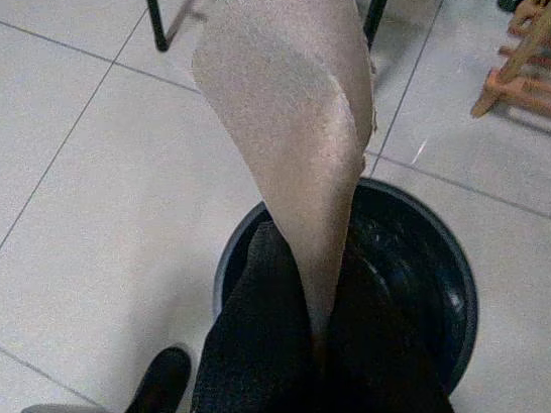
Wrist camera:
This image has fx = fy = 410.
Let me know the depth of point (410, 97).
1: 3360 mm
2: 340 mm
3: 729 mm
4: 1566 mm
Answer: 3
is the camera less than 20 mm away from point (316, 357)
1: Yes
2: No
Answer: 2
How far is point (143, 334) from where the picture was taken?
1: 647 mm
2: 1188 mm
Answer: 1
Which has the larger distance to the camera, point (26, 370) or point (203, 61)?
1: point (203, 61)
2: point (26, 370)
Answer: 2
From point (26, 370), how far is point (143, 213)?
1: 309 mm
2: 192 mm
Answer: 1
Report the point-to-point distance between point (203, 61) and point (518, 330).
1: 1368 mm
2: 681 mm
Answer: 2
